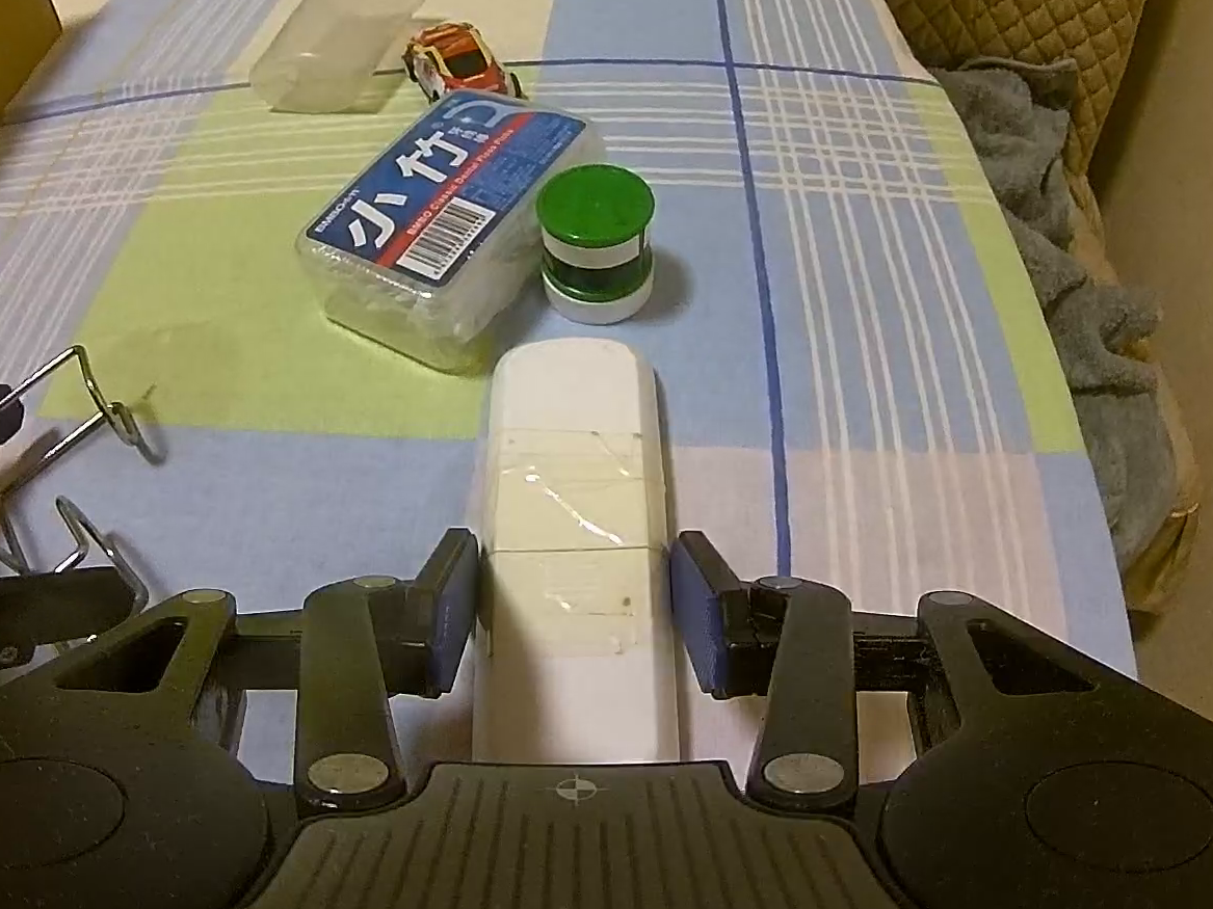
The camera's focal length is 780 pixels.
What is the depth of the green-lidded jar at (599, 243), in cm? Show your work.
Real span ≈ 2.7 cm
Edges: (543, 243), (648, 243)
Span in the image = 648 - 543 = 105 px
Depth = focal length × real span / span in the image = 780 × 2.7 / 105 = 20.1 cm
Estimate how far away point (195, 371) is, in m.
0.215
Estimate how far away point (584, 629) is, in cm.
13.3
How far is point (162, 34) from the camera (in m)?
0.350
